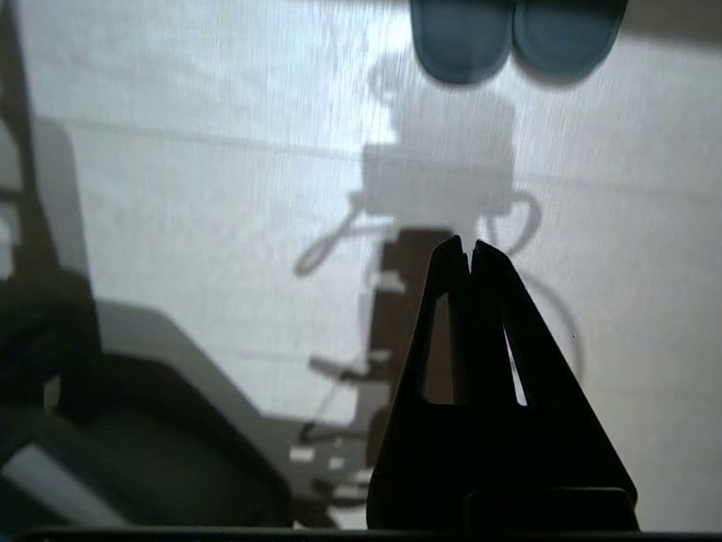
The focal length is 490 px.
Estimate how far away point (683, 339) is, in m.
0.466
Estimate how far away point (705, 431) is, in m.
0.497
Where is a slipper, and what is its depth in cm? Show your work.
Position in the image: (460, 27)
Endpoints: (414, 41), (511, 41)
Apparent size = 511 - 414 = 97 px
Real size ≈ 7.6 cm
Distance from the camera = focal length · real size / apparent size = 490 · 7.6 / 97 = 38.4 cm
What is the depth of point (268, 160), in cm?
41.0
